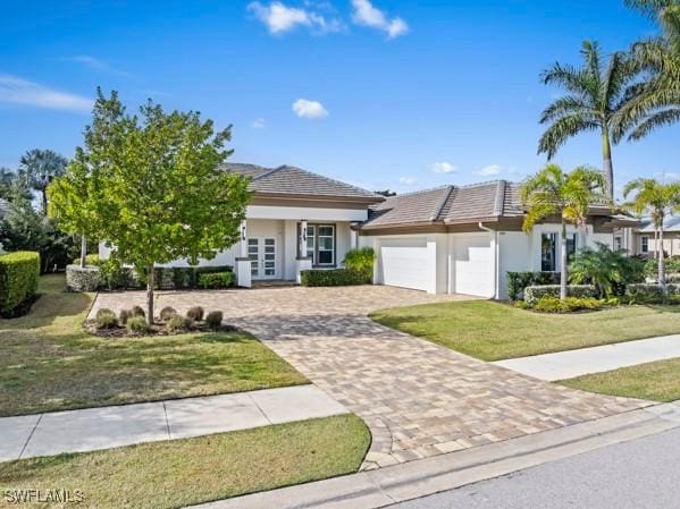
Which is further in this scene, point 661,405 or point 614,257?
point 614,257

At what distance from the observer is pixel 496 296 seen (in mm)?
17493

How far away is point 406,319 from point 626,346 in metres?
5.35

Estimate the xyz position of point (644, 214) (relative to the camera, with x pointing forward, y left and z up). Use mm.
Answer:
(18220, -11790, 1539)

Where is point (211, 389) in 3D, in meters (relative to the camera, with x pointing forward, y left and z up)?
(7.04, 1.92, -2.02)

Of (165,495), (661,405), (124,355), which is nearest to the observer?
(165,495)

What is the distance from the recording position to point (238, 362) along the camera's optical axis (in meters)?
8.58

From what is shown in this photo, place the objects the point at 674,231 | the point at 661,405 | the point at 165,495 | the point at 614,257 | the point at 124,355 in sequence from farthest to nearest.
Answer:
the point at 674,231 → the point at 614,257 → the point at 124,355 → the point at 661,405 → the point at 165,495

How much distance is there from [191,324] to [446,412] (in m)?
7.16

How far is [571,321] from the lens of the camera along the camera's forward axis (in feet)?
43.4

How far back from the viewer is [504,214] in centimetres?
1690

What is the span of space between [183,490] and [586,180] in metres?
15.2

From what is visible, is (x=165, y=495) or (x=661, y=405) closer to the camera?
(x=165, y=495)

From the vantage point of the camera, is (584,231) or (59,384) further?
(584,231)

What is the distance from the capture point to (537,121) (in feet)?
92.9

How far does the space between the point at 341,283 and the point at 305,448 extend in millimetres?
17958

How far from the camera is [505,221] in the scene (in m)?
17.2

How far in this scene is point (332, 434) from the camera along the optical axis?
5438 millimetres

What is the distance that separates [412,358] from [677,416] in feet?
13.9

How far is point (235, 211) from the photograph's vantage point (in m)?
11.9

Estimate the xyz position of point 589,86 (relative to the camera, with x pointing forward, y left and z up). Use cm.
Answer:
(2683, -1425, 958)

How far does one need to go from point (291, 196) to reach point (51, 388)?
17.0 metres

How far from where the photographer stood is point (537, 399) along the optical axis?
686 cm
